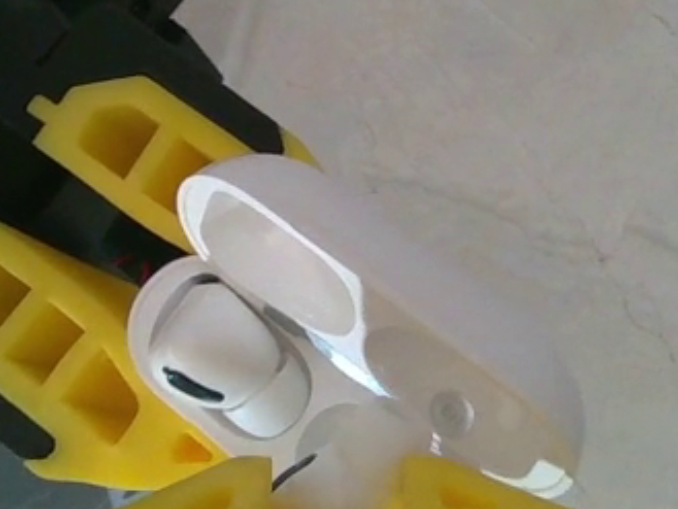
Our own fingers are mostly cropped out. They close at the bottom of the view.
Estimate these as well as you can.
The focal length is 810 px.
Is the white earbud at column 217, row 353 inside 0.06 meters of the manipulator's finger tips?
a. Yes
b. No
a
